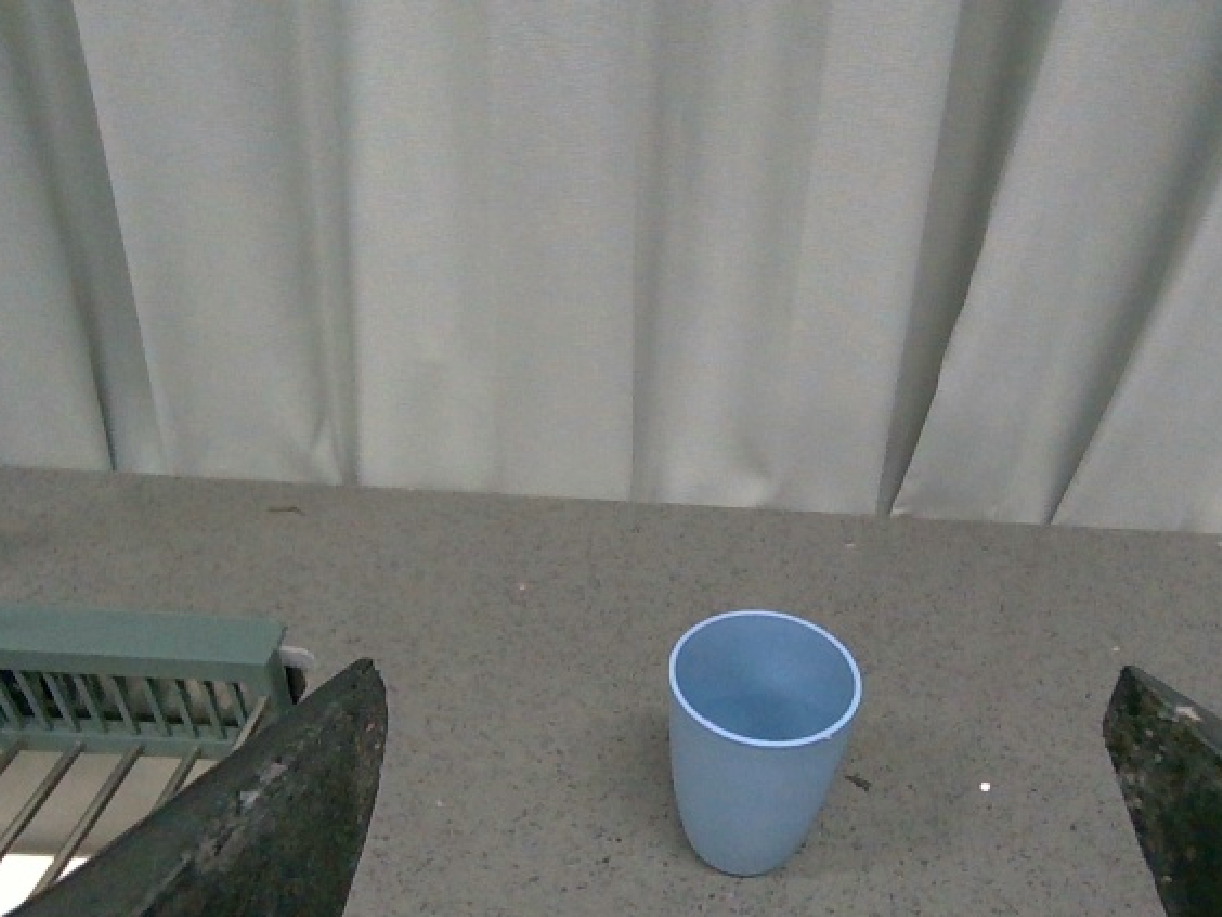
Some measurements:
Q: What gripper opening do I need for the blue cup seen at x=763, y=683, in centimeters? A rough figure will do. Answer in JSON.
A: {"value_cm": 7}
